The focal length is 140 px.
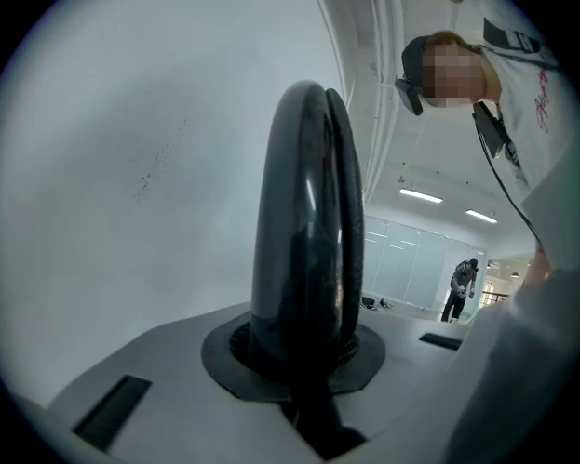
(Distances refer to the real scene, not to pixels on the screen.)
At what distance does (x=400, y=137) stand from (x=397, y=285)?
143.59 inches

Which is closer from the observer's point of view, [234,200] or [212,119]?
[212,119]

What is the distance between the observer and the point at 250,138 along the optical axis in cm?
27.7

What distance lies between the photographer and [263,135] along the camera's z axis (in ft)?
1.011

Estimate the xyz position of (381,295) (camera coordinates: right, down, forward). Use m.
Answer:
(2.527, 1.763, 3.334)

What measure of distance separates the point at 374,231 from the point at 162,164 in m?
4.337

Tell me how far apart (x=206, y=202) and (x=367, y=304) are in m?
2.855

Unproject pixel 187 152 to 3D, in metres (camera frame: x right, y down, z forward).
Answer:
(-0.161, -0.124, 0.173)

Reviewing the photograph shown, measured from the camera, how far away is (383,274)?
11.157 ft

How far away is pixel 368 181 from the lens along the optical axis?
2.760 m

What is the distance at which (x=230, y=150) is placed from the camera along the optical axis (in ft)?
0.798

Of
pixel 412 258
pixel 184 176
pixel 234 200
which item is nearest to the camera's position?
pixel 184 176

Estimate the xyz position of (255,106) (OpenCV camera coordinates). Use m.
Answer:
(-0.077, -0.286, 0.250)

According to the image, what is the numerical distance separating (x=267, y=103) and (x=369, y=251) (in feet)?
13.622

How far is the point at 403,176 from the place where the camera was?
9.586 feet

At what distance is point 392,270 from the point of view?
331.5 centimetres

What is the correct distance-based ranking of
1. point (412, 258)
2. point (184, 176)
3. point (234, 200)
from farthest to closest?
point (412, 258) > point (234, 200) > point (184, 176)

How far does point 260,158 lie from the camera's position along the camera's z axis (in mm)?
327

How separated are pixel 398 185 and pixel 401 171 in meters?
0.390

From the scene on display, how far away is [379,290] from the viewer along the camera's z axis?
132.99 inches

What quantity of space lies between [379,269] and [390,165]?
2771mm
